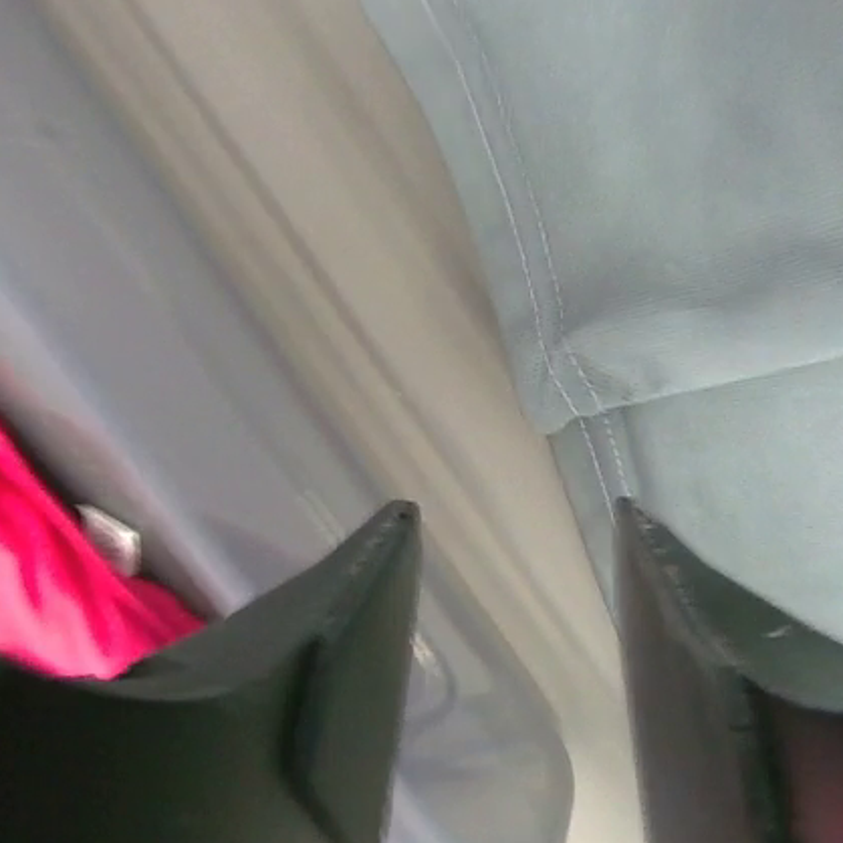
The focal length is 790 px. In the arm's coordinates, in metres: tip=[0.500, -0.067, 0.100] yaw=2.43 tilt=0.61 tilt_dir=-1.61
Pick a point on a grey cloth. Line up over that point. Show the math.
Grey cloth: pixel (801, 192)
Going straight down, the gripper lands at: (624, 389)
Offset right in the image ~ 0.039 m
Offset up in the image ~ 0.053 m
Image right, in the arm's axes = (cos(yaw), sin(yaw)) = (cos(2.43), sin(2.43)) = (-0.757, 0.653)
Image up, in the arm's axes = (-sin(yaw), cos(yaw)) = (-0.653, -0.757)
Move = offset right * image right + offset up * image up = 0.039 * (-0.757, 0.653) + 0.053 * (-0.653, -0.757) = (-0.064, -0.015) m
New position = tip + move = (0.500, -0.067) + (-0.064, -0.015) = (0.436, -0.082) m
Length of the move = sqrt((-0.064)**2 + (-0.015)**2) = 0.066 m
Lined up before the move (within 0.02 m)? 0.066 >= 0.02, so no
